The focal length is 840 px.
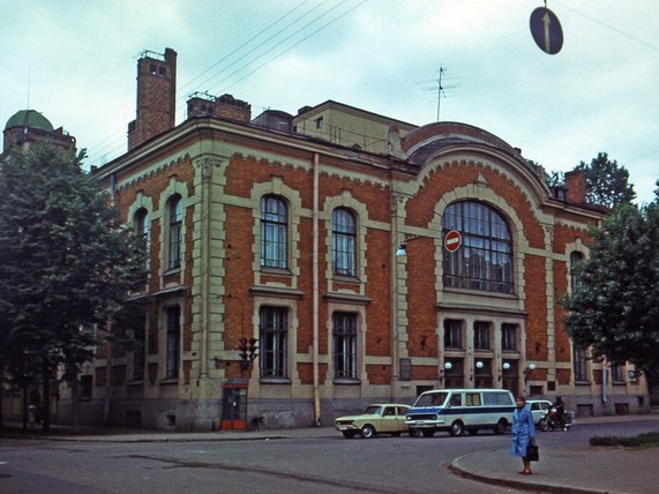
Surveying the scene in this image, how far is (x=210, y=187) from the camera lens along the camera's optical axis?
33416 mm

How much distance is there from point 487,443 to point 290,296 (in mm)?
11684

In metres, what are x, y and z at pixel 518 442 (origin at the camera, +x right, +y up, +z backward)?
(3.78, -3.91, -16.76)

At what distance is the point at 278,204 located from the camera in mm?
35817

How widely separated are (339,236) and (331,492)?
2434cm

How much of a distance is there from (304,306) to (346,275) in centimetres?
307

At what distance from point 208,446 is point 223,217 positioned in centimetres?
1127

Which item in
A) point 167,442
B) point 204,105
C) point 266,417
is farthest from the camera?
point 204,105

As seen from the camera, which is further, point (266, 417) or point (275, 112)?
point (275, 112)

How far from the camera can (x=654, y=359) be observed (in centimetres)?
2356

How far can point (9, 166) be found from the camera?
32.6 m

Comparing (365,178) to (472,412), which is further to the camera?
(365,178)

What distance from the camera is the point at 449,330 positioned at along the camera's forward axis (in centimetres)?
4102

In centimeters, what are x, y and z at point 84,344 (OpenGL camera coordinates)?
(-927, -370, -3185)

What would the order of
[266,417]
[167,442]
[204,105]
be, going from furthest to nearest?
[204,105], [266,417], [167,442]

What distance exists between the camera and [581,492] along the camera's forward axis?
1373 cm

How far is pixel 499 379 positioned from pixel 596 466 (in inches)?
975

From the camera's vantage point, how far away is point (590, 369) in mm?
47407

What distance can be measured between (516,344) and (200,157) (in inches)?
783

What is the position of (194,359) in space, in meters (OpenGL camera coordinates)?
(-5.24, -4.36, -32.57)

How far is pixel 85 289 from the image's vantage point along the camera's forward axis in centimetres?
3114

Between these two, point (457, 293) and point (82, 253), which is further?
point (457, 293)

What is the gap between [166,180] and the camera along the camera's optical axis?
3651cm
